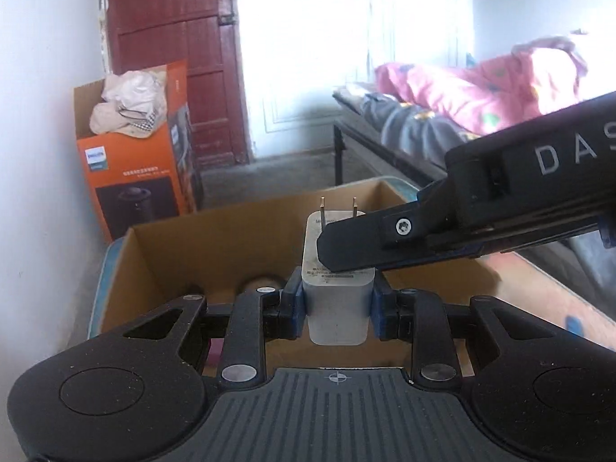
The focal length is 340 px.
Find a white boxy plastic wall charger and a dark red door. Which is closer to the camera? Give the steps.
White boxy plastic wall charger: pixel (338, 305), depth ≈ 11.7 cm
Dark red door: pixel (167, 13), depth ≈ 152.0 cm
Depths: 11.7 < 152.0
Closer: white boxy plastic wall charger
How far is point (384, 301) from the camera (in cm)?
10.5
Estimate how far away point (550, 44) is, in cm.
74.8
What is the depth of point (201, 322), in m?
0.087
